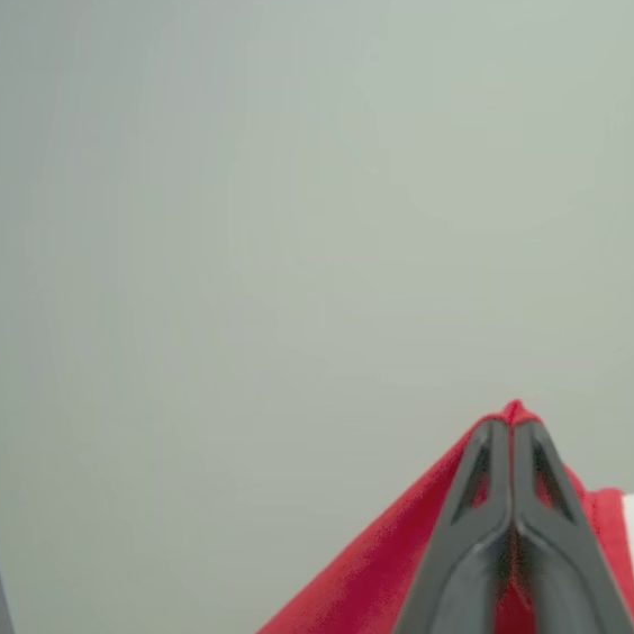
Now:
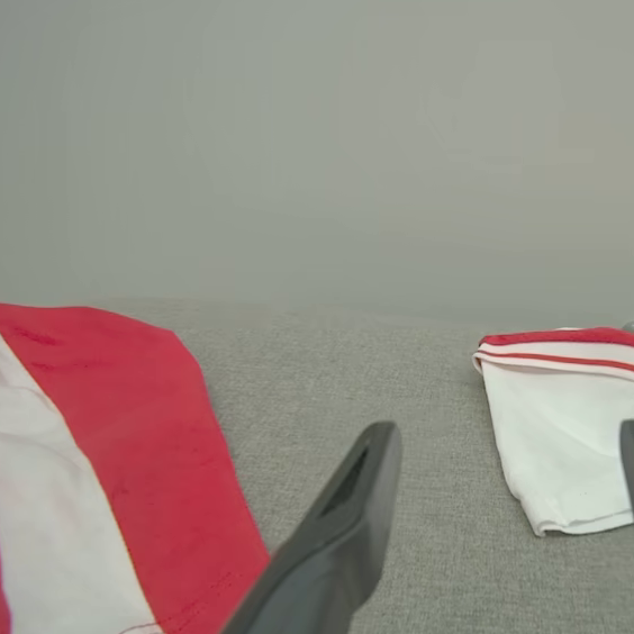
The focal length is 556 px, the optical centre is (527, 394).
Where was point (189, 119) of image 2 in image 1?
[296, 565]
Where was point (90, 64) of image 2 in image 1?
[212, 535]
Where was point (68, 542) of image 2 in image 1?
out of view
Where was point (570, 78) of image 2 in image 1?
[625, 481]
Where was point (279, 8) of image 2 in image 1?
[375, 473]
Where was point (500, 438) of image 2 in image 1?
out of view
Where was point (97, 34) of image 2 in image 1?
[220, 512]
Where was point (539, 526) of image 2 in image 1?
out of view
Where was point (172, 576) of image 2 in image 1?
out of view
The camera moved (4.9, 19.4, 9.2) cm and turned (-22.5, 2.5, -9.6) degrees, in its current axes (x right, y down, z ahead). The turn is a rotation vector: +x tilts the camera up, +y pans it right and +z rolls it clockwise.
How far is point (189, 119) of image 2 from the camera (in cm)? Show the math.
In image 1: (296, 565)
Lens distortion: too large to triangulate
Depth ≈ 60.8 cm
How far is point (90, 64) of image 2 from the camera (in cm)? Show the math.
In image 1: (212, 535)
Lens distortion: too large to triangulate
Depth ≈ 57.2 cm
